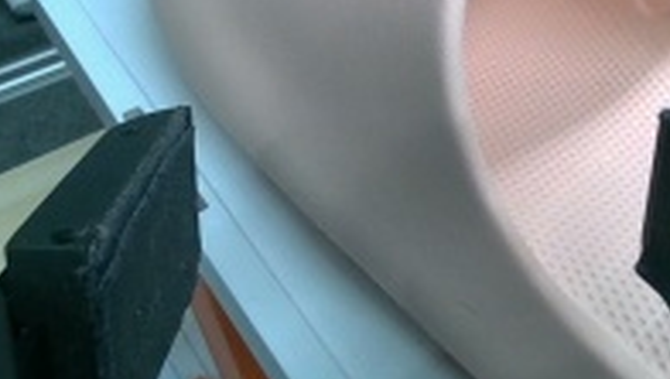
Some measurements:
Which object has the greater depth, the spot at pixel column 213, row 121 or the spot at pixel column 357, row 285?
the spot at pixel column 213, row 121
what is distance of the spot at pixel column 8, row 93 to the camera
~52.5 inches
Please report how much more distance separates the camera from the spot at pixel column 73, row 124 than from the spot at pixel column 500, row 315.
~46.4 inches
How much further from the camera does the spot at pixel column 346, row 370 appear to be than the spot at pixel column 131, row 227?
~2.7 inches
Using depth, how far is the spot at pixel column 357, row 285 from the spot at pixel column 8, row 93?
~52.5 inches
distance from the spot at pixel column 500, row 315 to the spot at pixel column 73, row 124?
~50.5 inches
